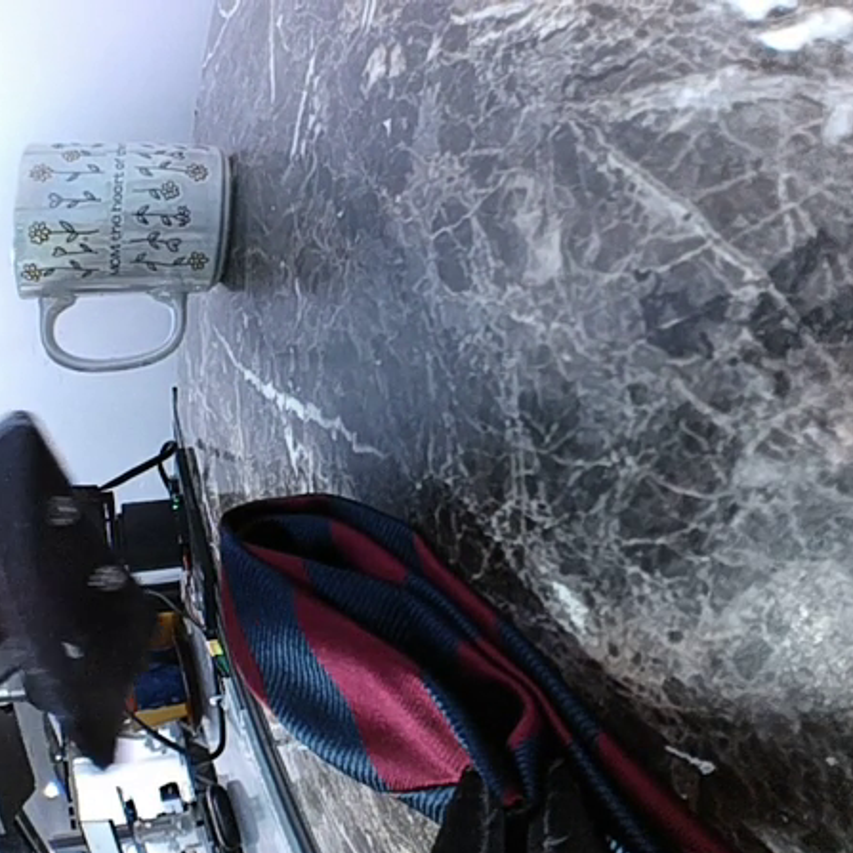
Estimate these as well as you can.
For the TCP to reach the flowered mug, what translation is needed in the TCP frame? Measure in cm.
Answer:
left: 20.1 cm, up: 7.9 cm, forward: 23.3 cm
